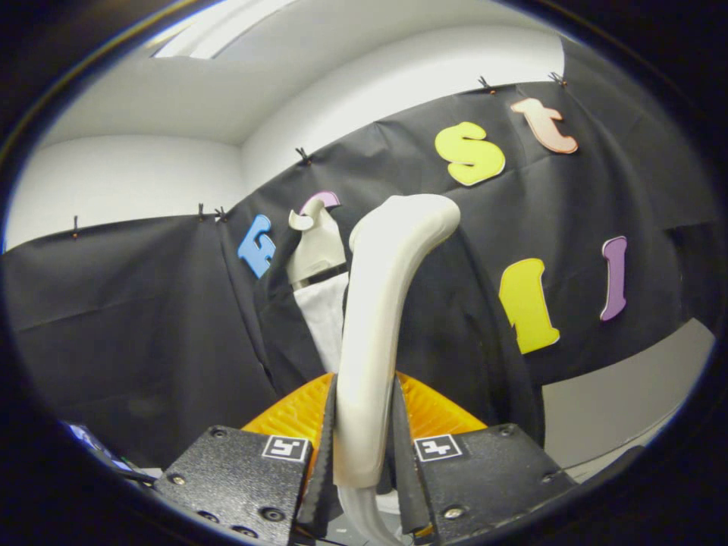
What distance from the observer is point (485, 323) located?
0.851ft

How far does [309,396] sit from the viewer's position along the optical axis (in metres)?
0.106

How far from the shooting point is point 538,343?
1.811ft

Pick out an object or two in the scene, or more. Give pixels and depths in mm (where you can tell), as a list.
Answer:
- white room wall (127,174)
- dark jacket (452,341): 267 mm

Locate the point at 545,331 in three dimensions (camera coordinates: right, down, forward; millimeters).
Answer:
(525, 193, 541)

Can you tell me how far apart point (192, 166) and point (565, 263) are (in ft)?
7.744

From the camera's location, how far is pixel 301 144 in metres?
1.491

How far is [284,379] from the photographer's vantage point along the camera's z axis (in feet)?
1.227

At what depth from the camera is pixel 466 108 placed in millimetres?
604

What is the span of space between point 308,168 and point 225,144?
1670mm

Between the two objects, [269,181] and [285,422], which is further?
[269,181]

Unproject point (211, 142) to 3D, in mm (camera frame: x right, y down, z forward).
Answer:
(-1427, -1396, 1602)

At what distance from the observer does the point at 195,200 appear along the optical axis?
139.3 centimetres

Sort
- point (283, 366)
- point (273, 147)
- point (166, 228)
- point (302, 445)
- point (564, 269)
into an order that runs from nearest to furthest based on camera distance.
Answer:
point (302, 445)
point (283, 366)
point (564, 269)
point (166, 228)
point (273, 147)

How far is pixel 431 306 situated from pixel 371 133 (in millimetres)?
829

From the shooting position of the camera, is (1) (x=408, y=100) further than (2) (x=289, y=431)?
Yes

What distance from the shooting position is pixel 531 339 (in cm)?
56.2

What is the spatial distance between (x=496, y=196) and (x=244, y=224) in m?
1.053
